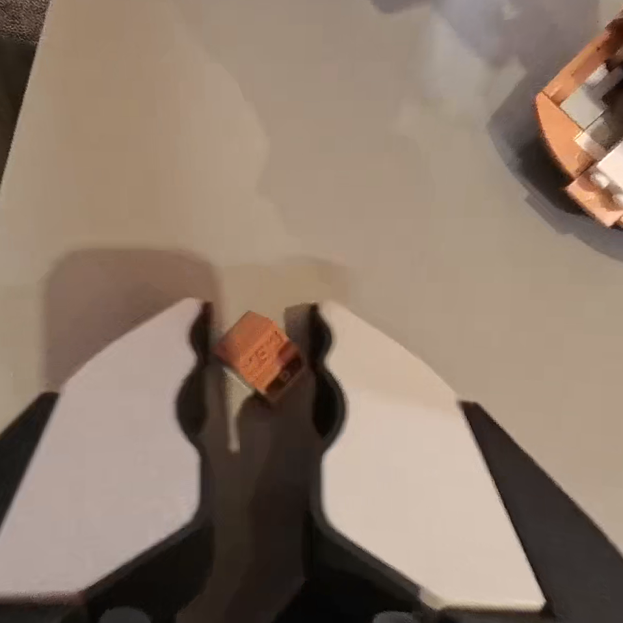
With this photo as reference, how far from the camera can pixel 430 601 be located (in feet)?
0.206

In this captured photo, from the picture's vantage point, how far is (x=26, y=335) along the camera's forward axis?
0.133 m

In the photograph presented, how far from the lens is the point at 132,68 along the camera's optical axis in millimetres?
159

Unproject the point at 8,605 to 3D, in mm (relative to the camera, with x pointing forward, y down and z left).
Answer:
(56, 35, 36)

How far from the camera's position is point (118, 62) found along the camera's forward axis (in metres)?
0.158

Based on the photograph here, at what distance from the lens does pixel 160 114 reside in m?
0.157

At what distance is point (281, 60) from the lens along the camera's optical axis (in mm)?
170

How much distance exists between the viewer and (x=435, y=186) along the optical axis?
16.9 cm

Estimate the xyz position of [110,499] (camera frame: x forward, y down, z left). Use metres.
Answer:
(0.070, 0.027, 0.029)

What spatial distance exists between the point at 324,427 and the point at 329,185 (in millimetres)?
83

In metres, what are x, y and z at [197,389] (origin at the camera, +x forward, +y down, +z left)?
(0.098, 0.015, 0.023)

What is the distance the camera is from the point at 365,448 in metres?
0.085

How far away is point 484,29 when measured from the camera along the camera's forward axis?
18.7 centimetres

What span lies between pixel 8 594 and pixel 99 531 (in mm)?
12
